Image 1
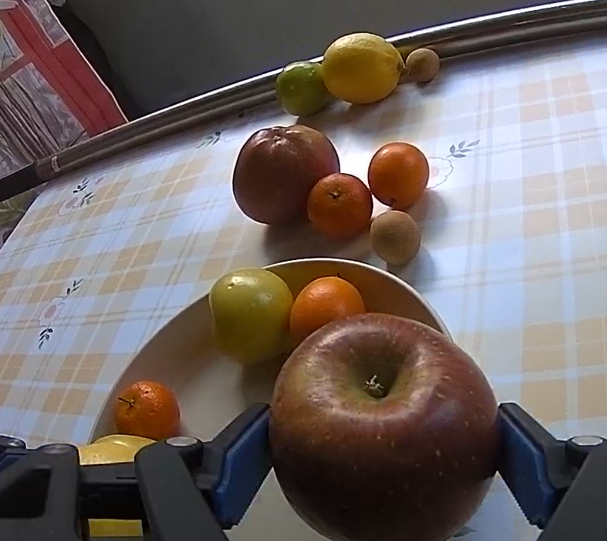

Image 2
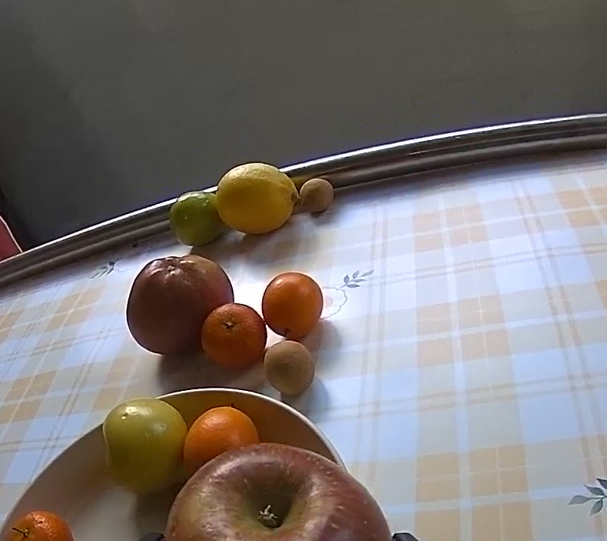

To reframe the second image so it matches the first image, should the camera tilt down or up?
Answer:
down
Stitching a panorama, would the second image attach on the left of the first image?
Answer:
no
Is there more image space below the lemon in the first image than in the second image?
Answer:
yes
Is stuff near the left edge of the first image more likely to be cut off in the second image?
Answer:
yes
